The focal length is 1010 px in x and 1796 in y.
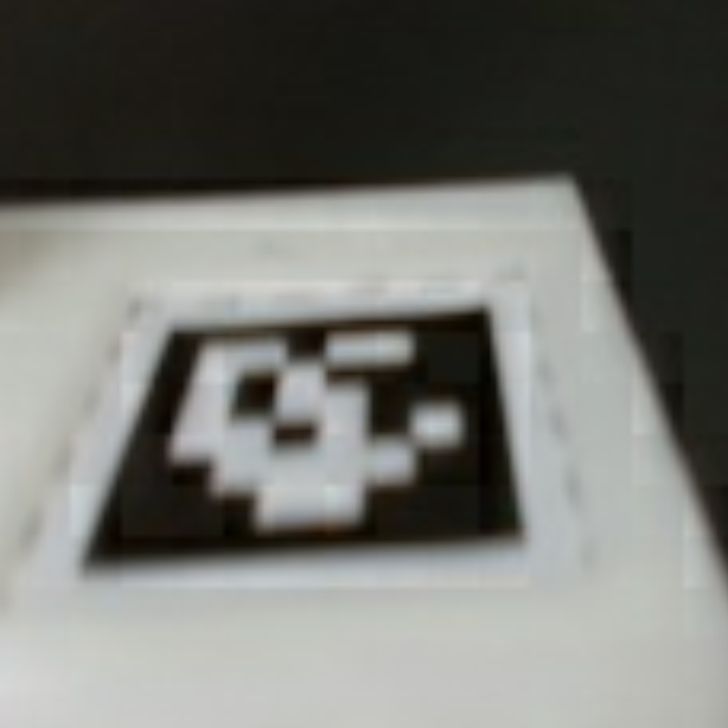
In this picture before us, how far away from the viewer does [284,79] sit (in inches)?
5.01

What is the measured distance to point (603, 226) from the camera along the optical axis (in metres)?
0.131

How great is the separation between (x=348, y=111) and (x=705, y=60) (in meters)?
0.046

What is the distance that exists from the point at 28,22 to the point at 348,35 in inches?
1.51

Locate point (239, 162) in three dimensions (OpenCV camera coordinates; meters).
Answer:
(-0.016, -0.014, 0.129)

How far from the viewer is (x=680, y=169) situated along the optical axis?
0.130 m

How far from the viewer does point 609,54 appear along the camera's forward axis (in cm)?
12.7

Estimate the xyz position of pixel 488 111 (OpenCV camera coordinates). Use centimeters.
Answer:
(1.6, -1.8, 12.8)

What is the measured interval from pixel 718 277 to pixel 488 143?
1.29 inches

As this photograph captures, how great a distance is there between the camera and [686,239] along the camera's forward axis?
0.131 meters

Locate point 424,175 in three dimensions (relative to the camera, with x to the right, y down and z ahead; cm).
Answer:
(0.8, -1.4, 12.9)

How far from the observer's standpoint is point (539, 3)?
0.414 feet

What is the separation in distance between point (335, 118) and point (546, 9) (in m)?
0.028

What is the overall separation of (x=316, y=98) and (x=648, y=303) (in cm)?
4.6

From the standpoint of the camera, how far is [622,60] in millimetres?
127

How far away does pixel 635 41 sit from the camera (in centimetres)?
12.7

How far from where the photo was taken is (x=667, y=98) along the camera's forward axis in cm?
12.8
